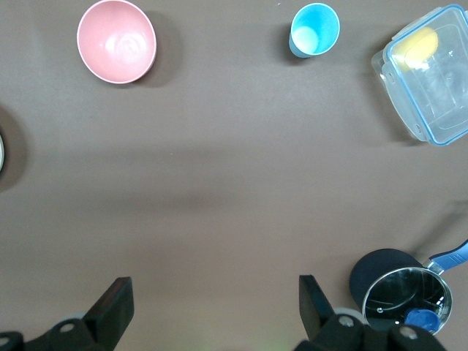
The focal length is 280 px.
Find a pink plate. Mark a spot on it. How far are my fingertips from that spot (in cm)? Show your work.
Where the fingertips would meet: at (217, 279), depth ≈ 16.4 cm
Pink plate: at (115, 36), depth ≈ 52.0 cm
Ahead = object depth - fingertip depth = 52.0 - 16.4 = 35.6 cm
Right of the fingertips ≈ -21.1 cm
Down from the fingertips ≈ -31.9 cm
Distance = √(ahead² + right² + down²) = √(35.6² + (-21.1)² + (-31.9)²) = 52.3 cm
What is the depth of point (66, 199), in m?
0.601
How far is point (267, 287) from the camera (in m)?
0.632
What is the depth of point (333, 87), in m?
0.542
